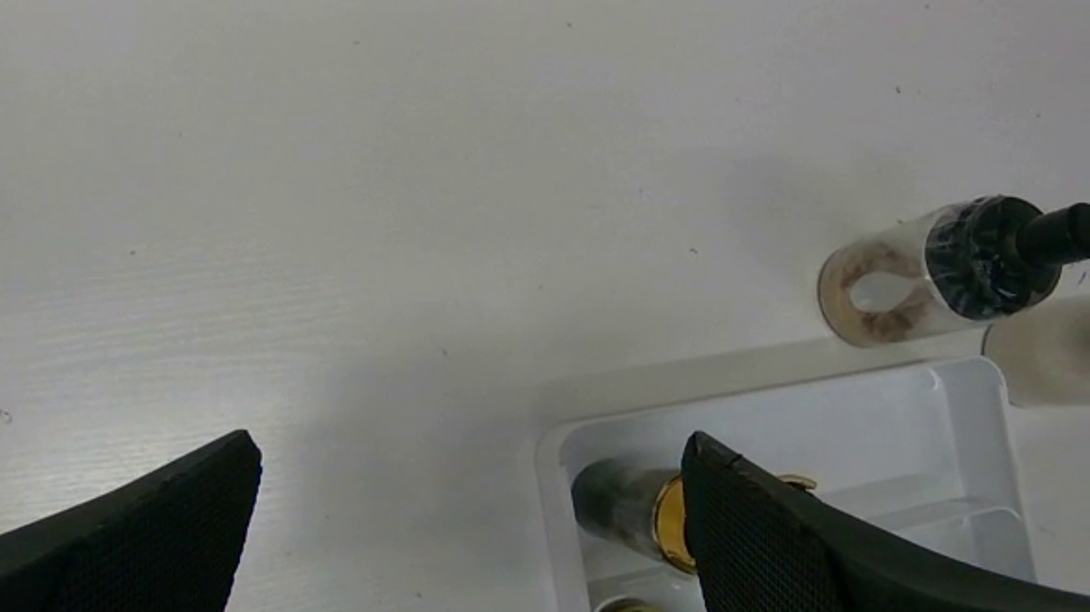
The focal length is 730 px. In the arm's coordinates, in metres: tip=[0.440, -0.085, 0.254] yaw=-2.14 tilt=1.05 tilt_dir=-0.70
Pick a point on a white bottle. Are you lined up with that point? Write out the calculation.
White bottle: at (1038, 345)
Spot straight below the gripper: (388, 461)
Offset right in the image ~ 0.373 m
Offset up in the image ~ 0.068 m
Image right, in the arm's axes = (cos(yaw), sin(yaw)) = (cos(-2.14), sin(-2.14)) = (-0.539, -0.842)
Image up, in the arm's axes = (-sin(yaw), cos(yaw)) = (0.842, -0.539)
Move = offset right * image right + offset up * image up = 0.373 * (-0.539, -0.842) + 0.068 * (0.842, -0.539) = (-0.144, -0.351) m
New position = tip + move = (0.440, -0.085) + (-0.144, -0.351) = (0.296, -0.436) m
Distance to move = sqrt((-0.144)**2 + (-0.351)**2) = 0.379 m
Lined up (within 0.02 m)? 0.379 >= 0.02, so no
